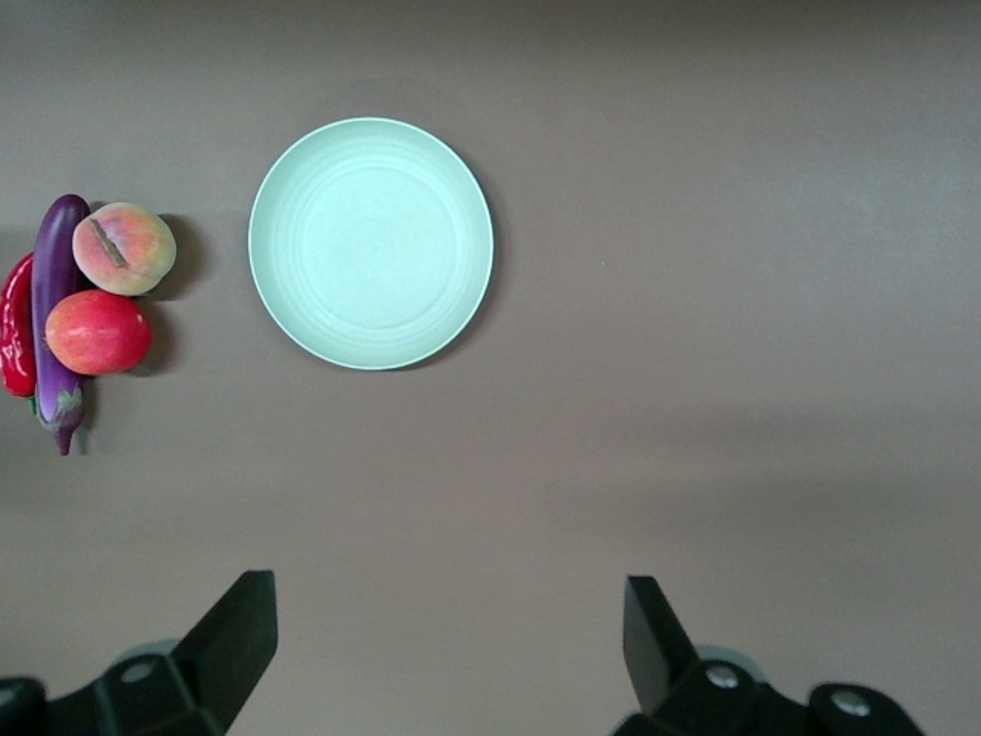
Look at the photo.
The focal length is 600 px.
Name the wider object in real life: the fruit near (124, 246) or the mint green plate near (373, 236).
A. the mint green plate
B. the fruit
A. the mint green plate
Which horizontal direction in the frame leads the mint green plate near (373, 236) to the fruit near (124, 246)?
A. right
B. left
B. left
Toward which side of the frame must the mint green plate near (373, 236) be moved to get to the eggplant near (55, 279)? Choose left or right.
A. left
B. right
A. left
